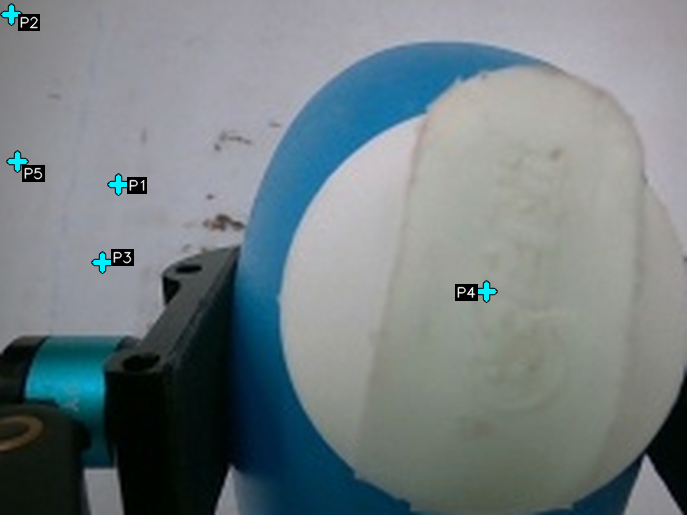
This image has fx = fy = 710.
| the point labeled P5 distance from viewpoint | 28 centimetres. |
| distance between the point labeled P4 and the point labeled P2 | 28 centimetres. |
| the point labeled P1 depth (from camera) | 28 centimetres. |
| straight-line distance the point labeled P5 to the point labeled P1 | 4 centimetres. |
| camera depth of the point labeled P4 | 7 centimetres. |
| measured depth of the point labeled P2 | 29 centimetres. |
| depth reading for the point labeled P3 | 27 centimetres. |
